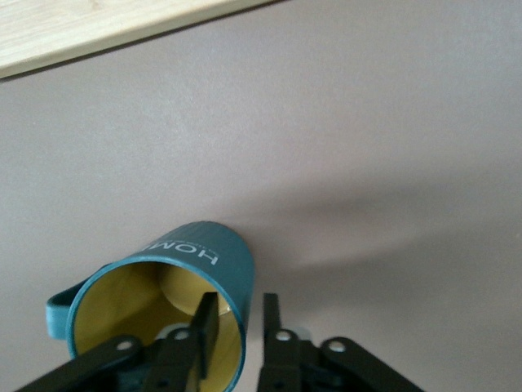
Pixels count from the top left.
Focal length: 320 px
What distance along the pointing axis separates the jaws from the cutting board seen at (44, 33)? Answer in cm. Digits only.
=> 6.5
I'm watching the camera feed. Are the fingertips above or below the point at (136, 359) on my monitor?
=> above
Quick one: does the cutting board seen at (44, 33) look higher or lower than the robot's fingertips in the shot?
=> higher
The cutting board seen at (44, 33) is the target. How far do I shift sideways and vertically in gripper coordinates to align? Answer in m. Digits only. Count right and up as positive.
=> -0.134, 0.163
